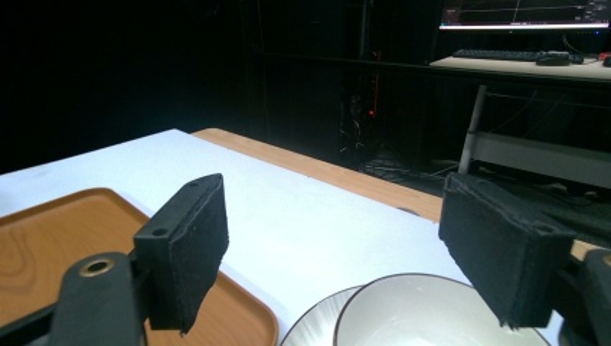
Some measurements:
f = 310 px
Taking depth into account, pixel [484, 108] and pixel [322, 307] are 163 cm apart.
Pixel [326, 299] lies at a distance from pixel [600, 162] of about 157 cm.
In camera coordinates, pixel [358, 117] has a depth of 202 cm.
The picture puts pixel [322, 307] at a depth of 24 cm.
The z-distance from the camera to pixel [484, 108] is 154 cm.
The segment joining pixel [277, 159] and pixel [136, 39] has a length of 86 cm.
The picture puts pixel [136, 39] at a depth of 110 cm.
